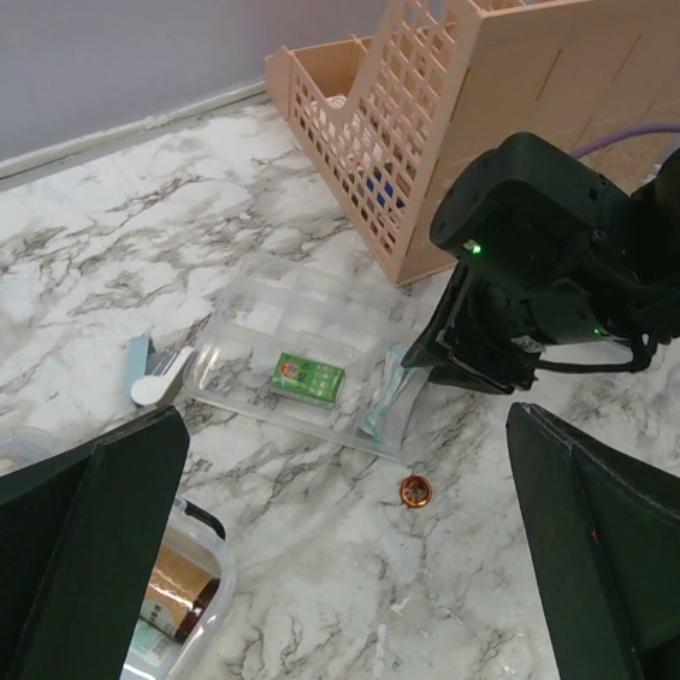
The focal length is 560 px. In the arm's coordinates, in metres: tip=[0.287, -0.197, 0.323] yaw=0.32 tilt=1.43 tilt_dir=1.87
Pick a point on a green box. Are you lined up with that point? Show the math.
Green box: pixel (309, 376)
Where the gripper would land, going straight down: (294, 590)
Error right in the image ~ 0.000 m
Error up in the image ~ 0.165 m
Image right, in the arm's axes = (cos(yaw), sin(yaw)) = (cos(0.32), sin(0.32)) = (0.949, 0.315)
Image up, in the arm's axes = (-sin(yaw), cos(yaw)) = (-0.315, 0.949)
Move = error right * image right + error up * image up = 0.000 * (0.949, 0.315) + 0.165 * (-0.315, 0.949) = (-0.052, 0.157) m
New position = tip + move = (0.287, -0.197) + (-0.052, 0.157) = (0.235, -0.040) m
Distance to move = sqrt((-0.052)**2 + 0.157**2) = 0.165 m
Lined up (within 0.02 m)? 0.165 >= 0.02, so no
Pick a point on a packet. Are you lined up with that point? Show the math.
Packet: pixel (381, 403)
Where the gripper would land, going straight down: (294, 590)
Error right in the image ~ 0.064 m
Error up in the image ~ 0.153 m
Image right, in the arm's axes = (cos(yaw), sin(yaw)) = (cos(0.32), sin(0.32)) = (0.949, 0.315)
Image up, in the arm's axes = (-sin(yaw), cos(yaw)) = (-0.315, 0.949)
Move = error right * image right + error up * image up = 0.064 * (0.949, 0.315) + 0.153 * (-0.315, 0.949) = (0.013, 0.165) m
New position = tip + move = (0.287, -0.197) + (0.013, 0.165) = (0.300, -0.032) m
Distance to move = sqrt(0.013**2 + 0.165**2) = 0.166 m
Lined up (within 0.02 m)? 0.166 >= 0.02, so no
